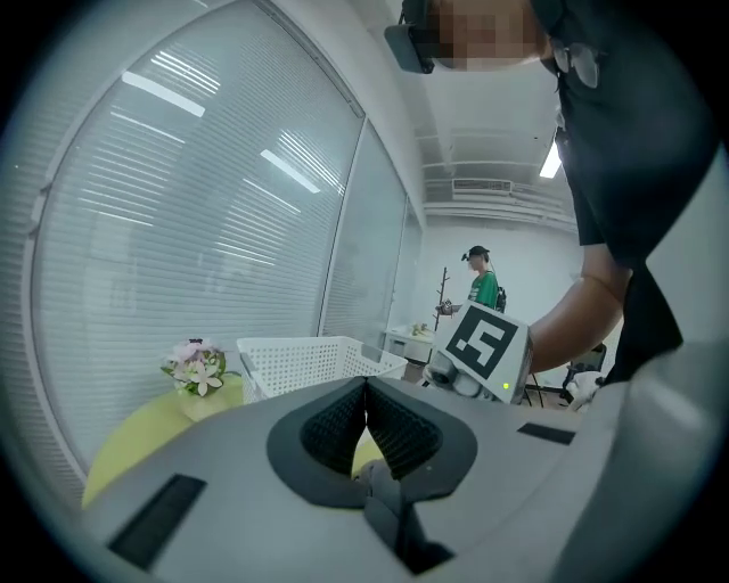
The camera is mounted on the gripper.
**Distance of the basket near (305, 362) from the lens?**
The z-distance from the camera to the basket near (305, 362) is 490 millimeters.

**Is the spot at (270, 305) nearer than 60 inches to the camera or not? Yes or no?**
Yes.

